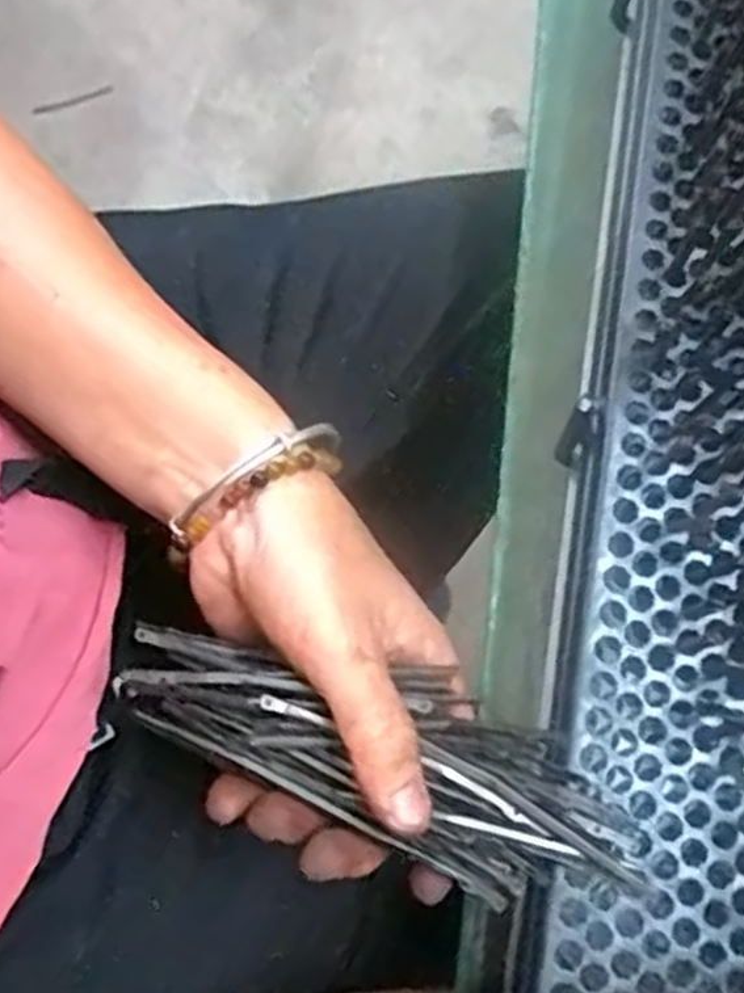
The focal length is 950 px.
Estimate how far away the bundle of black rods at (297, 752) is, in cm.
29.4
